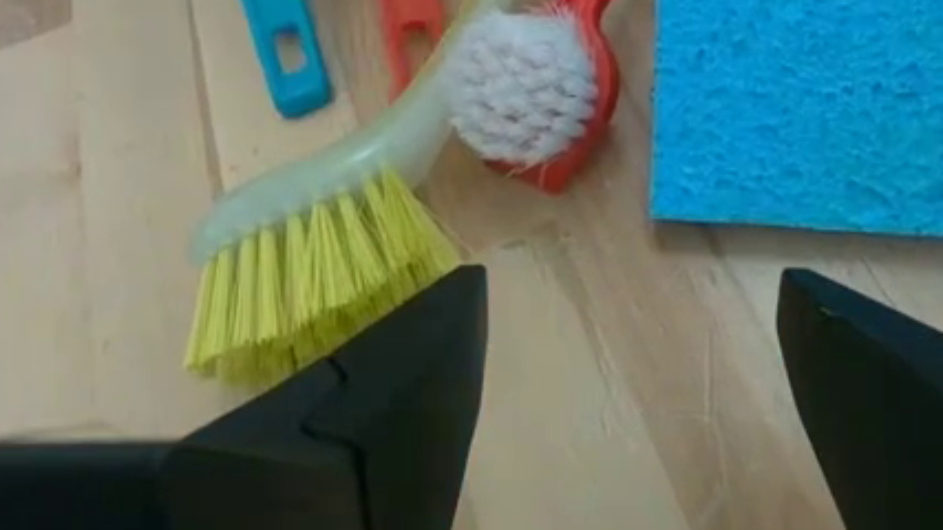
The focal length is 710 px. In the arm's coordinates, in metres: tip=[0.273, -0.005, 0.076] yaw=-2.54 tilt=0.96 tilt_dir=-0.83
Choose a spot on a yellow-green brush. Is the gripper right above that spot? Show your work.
Yellow-green brush: at (411, 171)
Going straight down, the gripper lands at: (673, 432)
Gap right in the image ~ -0.059 m
Gap up in the image ~ 0.056 m
Image right, in the arm's axes = (cos(yaw), sin(yaw)) = (cos(-2.54), sin(-2.54)) = (-0.824, -0.566)
Image up, in the arm's axes = (-sin(yaw), cos(yaw)) = (0.566, -0.824)
Move = gap right * image right + gap up * image up = -0.059 * (-0.824, -0.566) + 0.056 * (0.566, -0.824) = (0.080, -0.013) m
New position = tip + move = (0.273, -0.005) + (0.080, -0.013) = (0.353, -0.018) m
Distance to move = sqrt(0.080**2 + (-0.013)**2) = 0.081 m
Lined up (within 0.02 m)? 0.081 >= 0.02, so no
